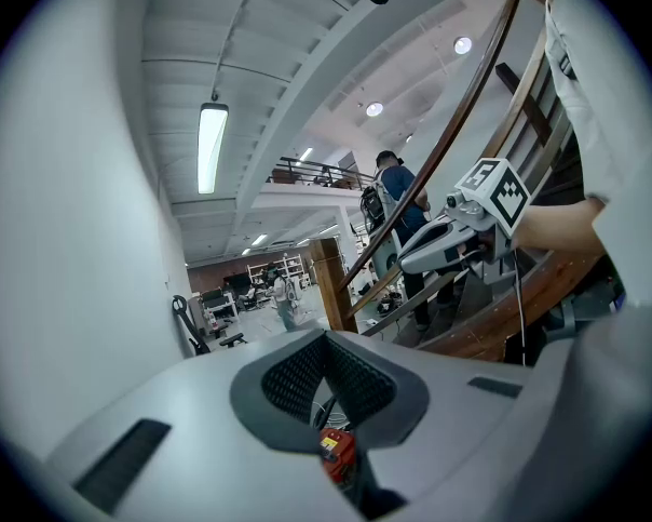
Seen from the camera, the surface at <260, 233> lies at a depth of 460 cm.
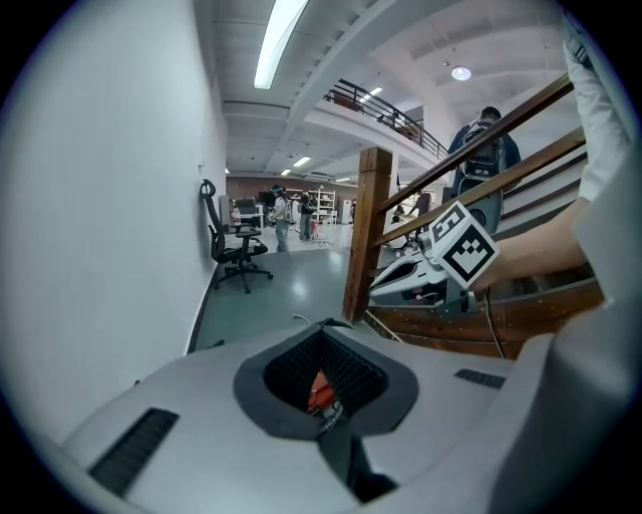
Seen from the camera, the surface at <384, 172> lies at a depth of 83 cm.
